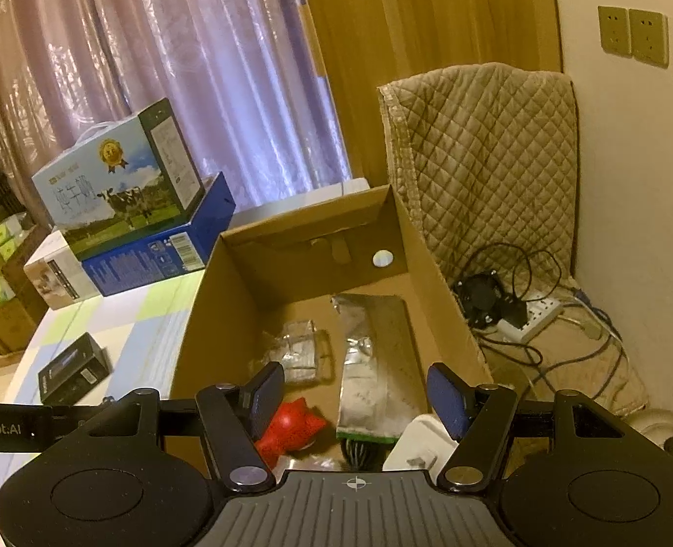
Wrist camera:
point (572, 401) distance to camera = 7.4 centimeters
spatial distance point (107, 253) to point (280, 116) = 104.5 centimeters
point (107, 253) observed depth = 59.5 centimeters
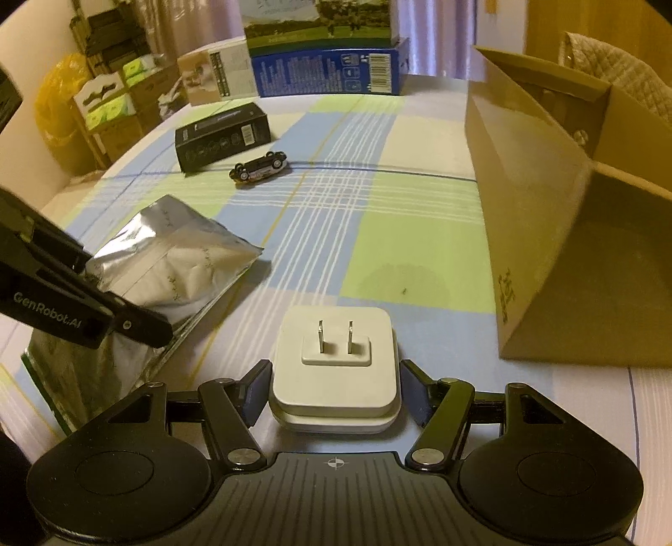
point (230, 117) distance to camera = 36.5 centimeters
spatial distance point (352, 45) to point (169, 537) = 60.7 centimeters
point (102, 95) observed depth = 100.3 centimeters
